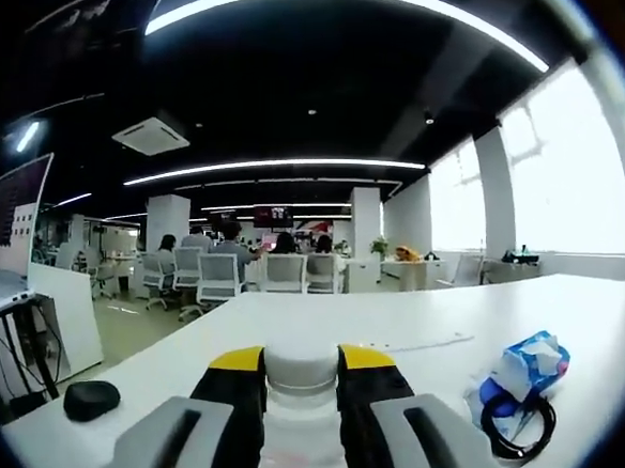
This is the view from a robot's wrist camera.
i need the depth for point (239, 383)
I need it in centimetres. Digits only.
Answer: 6.7
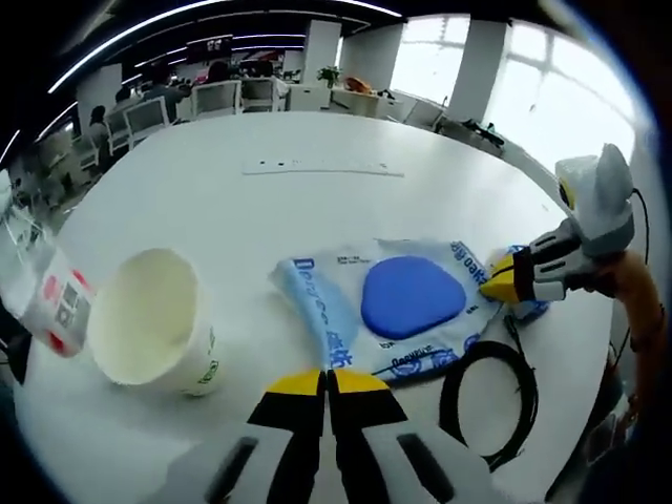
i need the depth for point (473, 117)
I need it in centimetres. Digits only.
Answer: 196.1
